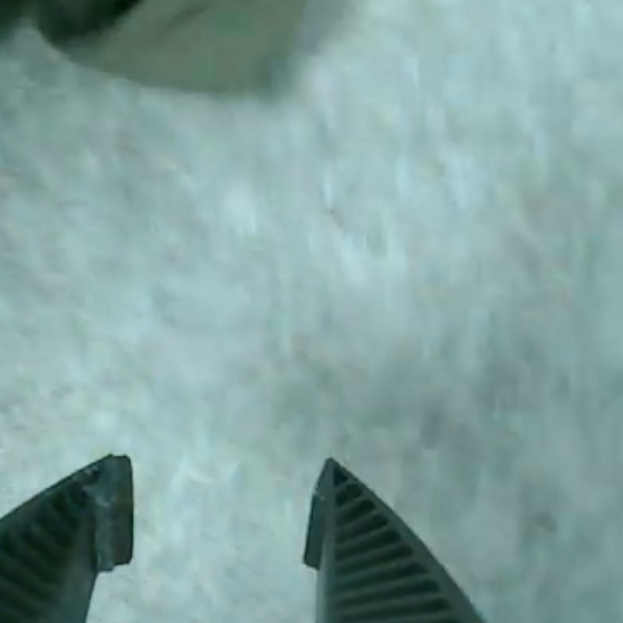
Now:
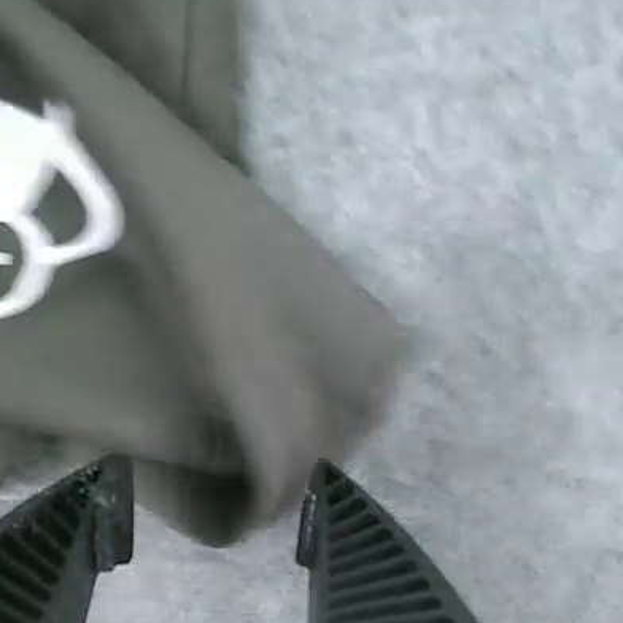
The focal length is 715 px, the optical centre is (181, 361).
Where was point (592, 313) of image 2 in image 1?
out of view
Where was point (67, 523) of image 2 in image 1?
on the gripper
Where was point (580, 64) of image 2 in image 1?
out of view
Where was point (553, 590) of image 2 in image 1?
out of view
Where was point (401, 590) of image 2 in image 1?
on the gripper
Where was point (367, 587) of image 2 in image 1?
on the gripper
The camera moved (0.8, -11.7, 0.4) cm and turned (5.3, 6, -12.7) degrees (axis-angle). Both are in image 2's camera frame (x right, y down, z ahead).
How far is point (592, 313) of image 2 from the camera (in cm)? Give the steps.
Match in image 1: out of view, so can't triangulate
Estimated depth ≈ 20.4 cm
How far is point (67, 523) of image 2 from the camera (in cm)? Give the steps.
Match in image 1: it moves with the camera, so can't triangulate
Estimated depth ≈ 11.3 cm
